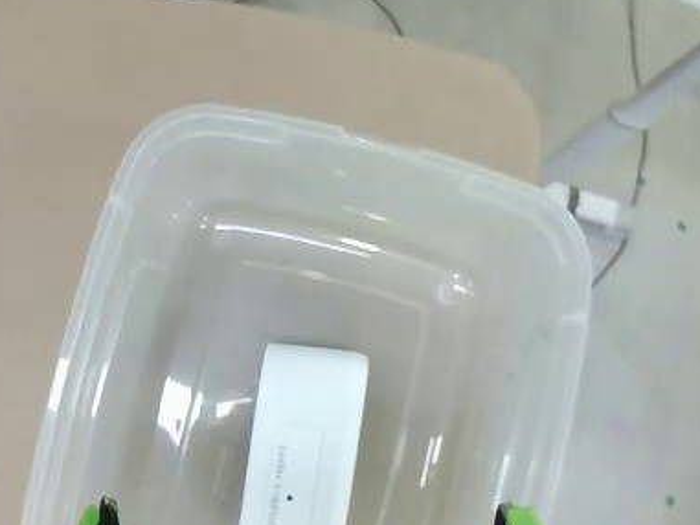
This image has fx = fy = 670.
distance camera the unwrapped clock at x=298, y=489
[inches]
10.7 in
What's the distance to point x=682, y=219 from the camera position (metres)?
1.401 m
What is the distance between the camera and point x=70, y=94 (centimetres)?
36.8 cm
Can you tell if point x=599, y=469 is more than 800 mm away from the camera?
Yes
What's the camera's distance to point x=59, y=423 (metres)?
0.244 m
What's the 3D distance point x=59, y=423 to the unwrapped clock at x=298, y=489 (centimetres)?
10.4 cm
